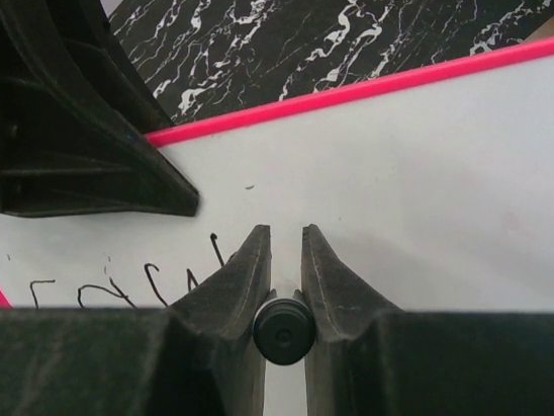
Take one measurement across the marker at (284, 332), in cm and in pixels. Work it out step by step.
Real size ≈ 1.6 cm
Edges: (284, 298), (284, 365)
Size in pixels = 365 - 298 = 67 px
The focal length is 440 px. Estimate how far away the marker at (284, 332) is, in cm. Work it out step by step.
Distance from the camera = focal length · real size / size in pixels = 440 · 1.6 / 67 = 10.5 cm
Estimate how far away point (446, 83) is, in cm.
17.0
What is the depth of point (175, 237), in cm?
21.2
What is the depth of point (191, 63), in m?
0.590
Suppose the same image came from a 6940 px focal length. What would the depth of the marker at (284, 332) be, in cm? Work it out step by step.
Distance from the camera = focal length · real size / size in pixels = 6940 · 1.6 / 67 = 165.7 cm
